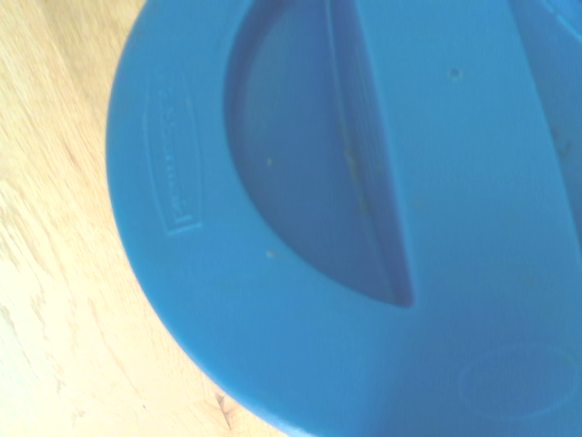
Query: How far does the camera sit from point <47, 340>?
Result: Roughly 16.3 inches.
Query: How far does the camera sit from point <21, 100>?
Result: Roughly 12.3 inches.
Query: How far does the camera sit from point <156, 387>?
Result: Roughly 18.5 inches.
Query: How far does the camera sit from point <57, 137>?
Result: Roughly 12.9 inches.
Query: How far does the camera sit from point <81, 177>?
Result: Roughly 13.6 inches.
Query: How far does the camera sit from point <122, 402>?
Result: Roughly 18.6 inches.
